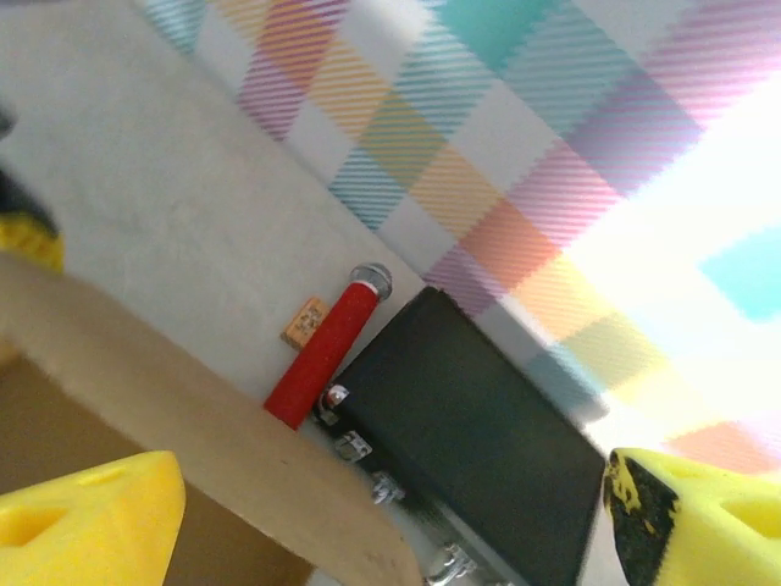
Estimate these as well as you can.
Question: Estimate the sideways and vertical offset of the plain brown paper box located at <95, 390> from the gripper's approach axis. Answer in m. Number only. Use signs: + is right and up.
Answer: [-0.12, -0.05]

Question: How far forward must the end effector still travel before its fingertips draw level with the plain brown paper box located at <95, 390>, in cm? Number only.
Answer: 9

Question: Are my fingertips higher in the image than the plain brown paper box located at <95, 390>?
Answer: no

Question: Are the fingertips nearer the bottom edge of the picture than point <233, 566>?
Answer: no

